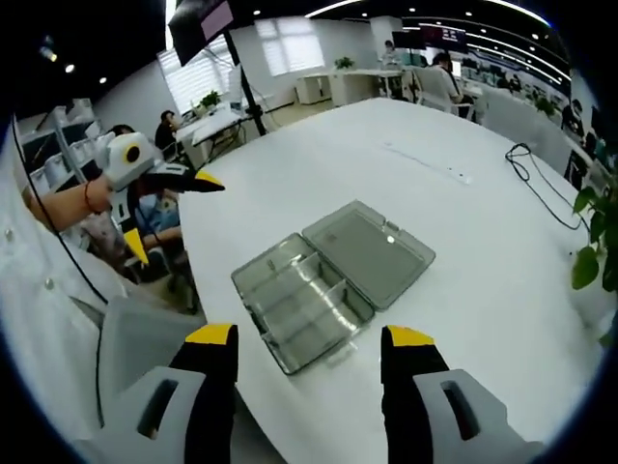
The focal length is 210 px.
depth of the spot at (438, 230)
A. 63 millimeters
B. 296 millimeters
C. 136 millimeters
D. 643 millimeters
B
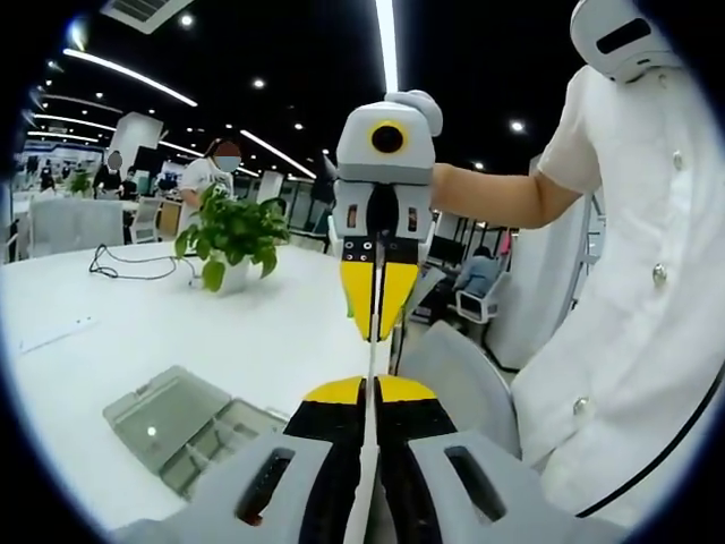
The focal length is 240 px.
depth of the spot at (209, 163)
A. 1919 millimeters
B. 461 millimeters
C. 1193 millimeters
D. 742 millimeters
C
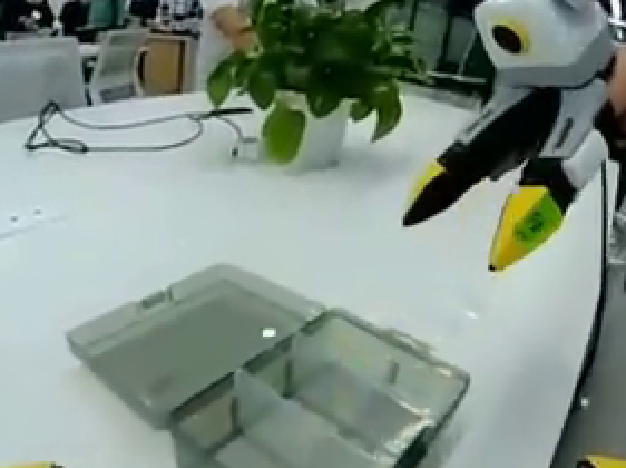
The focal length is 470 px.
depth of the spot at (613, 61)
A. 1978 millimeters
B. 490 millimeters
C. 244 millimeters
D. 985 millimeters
C
